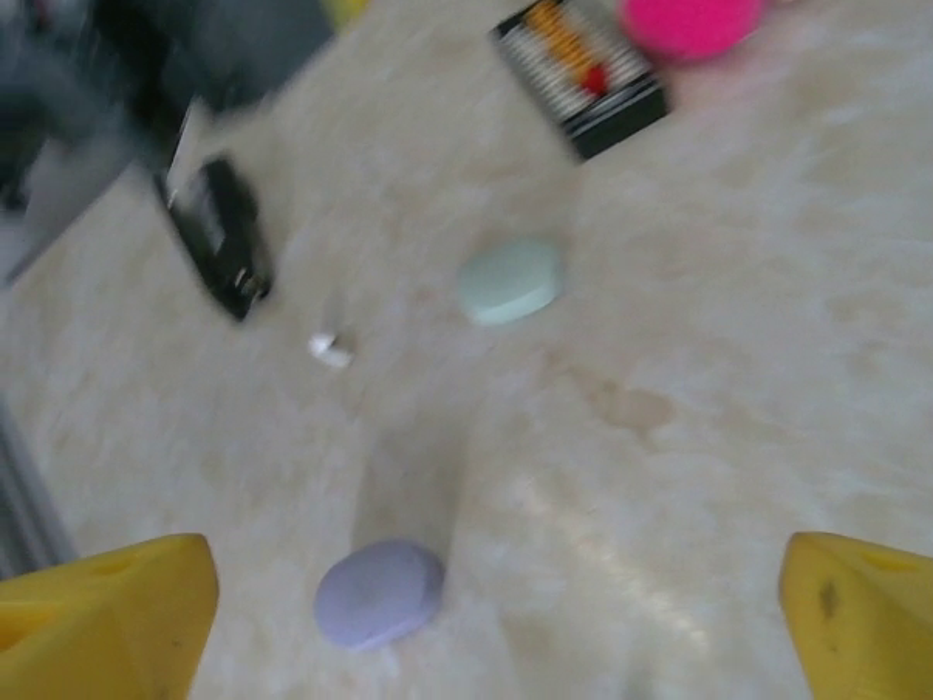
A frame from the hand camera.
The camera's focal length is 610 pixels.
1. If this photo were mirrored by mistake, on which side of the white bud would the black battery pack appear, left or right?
Left
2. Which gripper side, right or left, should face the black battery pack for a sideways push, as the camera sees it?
Right
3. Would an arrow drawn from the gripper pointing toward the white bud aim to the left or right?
Left
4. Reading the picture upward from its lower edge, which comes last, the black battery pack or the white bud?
The black battery pack
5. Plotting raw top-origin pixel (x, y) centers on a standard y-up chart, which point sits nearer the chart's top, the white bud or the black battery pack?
The white bud
